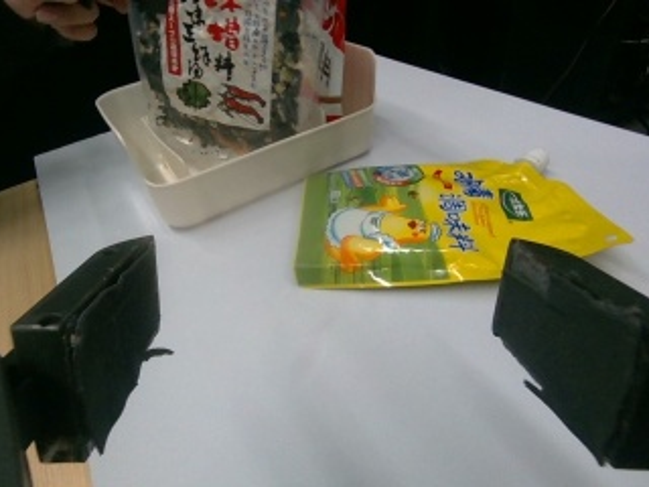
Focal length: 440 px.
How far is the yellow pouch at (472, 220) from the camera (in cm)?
29.4
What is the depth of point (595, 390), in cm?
6.8
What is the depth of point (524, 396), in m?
0.22
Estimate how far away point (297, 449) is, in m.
0.22
